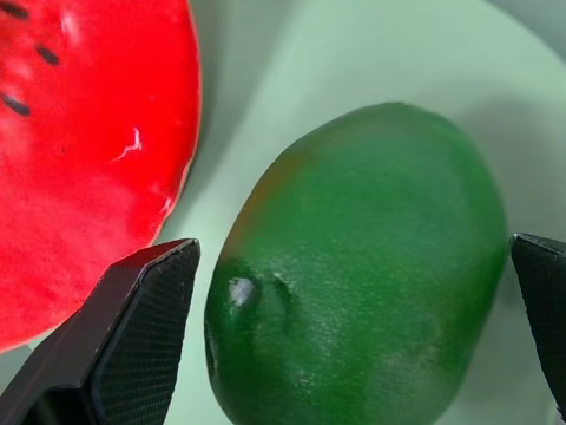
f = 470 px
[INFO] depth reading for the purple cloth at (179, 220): purple cloth not found
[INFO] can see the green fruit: yes
